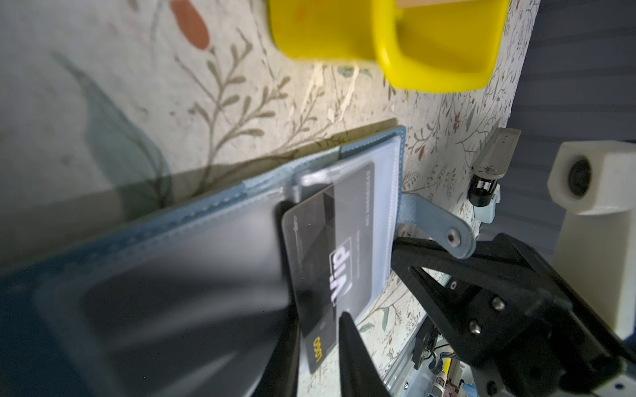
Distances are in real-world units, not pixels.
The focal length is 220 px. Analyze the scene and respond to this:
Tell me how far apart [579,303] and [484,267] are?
46 millimetres

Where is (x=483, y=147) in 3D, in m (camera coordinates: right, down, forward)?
(0.251, -0.073, 0.336)

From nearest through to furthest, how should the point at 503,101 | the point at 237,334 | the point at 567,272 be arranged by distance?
the point at 237,334, the point at 567,272, the point at 503,101

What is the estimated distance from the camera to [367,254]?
120 millimetres

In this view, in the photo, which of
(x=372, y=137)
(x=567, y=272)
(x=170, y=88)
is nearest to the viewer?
(x=170, y=88)

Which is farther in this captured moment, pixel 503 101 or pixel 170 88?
pixel 503 101

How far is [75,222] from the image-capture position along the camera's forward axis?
44 mm

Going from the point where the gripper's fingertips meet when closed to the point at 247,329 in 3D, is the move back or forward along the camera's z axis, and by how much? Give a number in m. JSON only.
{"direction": "back", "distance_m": 0.018}

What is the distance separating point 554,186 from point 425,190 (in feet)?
0.261

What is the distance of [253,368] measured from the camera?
0.276 feet

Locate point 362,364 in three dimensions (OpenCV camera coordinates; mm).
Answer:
(14, 47, 67)

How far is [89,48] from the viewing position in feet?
0.131

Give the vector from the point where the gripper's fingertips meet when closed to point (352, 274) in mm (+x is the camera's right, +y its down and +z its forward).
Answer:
(18, -14, 18)

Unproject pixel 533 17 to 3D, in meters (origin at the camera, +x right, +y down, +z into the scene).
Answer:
(0.365, -0.288, 0.375)

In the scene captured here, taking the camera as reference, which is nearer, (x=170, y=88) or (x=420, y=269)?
(x=170, y=88)

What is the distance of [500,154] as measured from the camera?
0.330m

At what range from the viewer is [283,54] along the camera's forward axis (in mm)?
67

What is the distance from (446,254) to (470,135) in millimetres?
193

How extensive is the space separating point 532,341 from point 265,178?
152 millimetres

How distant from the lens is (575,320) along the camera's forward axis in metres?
0.105

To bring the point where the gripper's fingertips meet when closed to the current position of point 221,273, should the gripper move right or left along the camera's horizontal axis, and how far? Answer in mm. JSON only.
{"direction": "left", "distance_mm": 28}

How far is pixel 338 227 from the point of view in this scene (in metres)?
0.098

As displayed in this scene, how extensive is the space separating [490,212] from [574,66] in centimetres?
31.5

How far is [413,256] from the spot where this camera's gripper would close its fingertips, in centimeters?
7.5

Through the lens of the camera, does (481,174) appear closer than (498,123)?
Yes

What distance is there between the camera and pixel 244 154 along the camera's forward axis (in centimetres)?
6.6

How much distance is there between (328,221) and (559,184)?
5.12 inches
